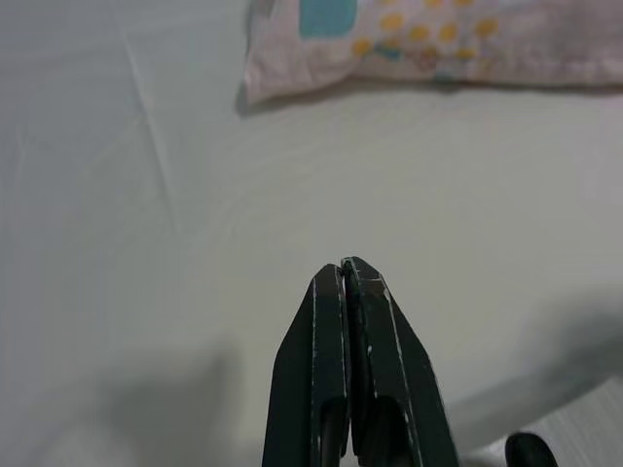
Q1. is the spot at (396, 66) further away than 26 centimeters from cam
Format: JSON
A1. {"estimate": true}

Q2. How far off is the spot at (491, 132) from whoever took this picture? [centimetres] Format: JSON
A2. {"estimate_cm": 34.9}

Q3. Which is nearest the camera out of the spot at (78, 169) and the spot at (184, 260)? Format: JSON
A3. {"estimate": "spot at (184, 260)"}

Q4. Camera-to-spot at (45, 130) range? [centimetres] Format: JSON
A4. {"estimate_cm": 47.9}

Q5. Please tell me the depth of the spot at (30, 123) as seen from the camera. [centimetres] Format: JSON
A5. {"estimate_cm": 49.0}

